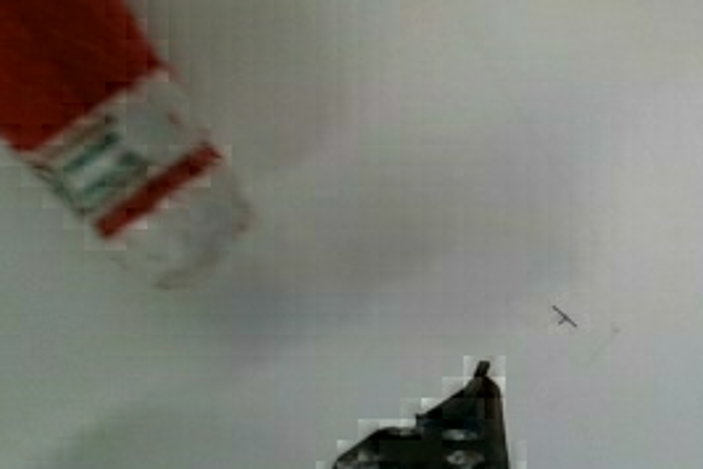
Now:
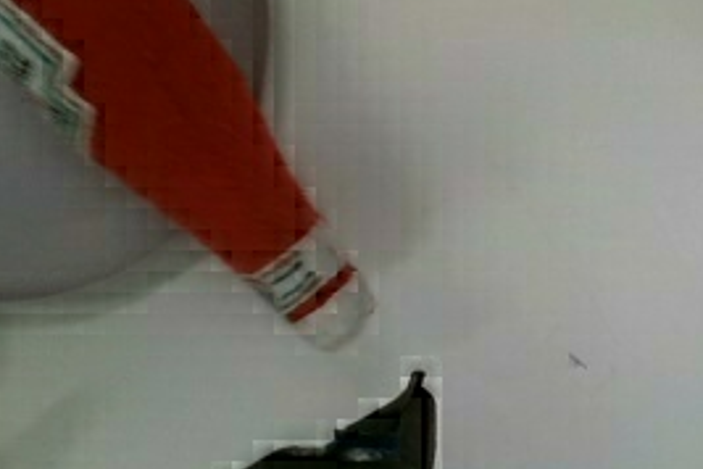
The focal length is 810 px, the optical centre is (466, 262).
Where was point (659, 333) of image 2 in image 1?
out of view
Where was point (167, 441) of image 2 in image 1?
out of view
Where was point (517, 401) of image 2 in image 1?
out of view
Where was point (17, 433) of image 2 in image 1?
out of view
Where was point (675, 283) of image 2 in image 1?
out of view
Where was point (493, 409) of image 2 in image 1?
out of view
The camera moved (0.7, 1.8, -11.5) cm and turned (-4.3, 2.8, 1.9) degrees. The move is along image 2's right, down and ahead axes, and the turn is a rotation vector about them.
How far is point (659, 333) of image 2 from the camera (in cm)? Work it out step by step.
Match in image 1: out of view, so can't triangulate
Depth by eye: about 31.2 cm
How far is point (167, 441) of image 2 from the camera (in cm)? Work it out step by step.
Match in image 1: out of view, so can't triangulate
Depth by eye: about 31.4 cm
